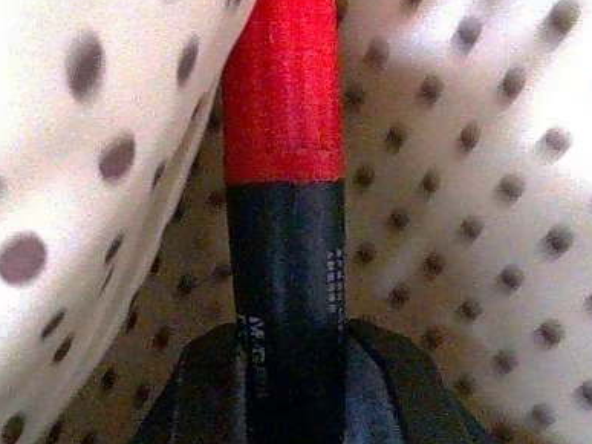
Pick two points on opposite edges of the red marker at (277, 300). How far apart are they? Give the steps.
Real size ≈ 1.6 cm
Opposite edges: (236, 302), (343, 299)
Apparent size = sqrt((343 - 236)^2 + (302 - 299)^2) = 107 px
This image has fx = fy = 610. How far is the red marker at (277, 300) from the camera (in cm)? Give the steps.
Depth = focal length * real size / apparent size = 610 * 1.6 / 107 = 9.1 cm
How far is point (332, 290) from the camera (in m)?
0.090
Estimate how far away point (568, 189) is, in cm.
9.3
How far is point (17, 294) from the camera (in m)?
0.068
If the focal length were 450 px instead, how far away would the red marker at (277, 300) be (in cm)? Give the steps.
Depth = focal length * real size / apparent size = 450 * 1.6 / 107 = 6.7 cm
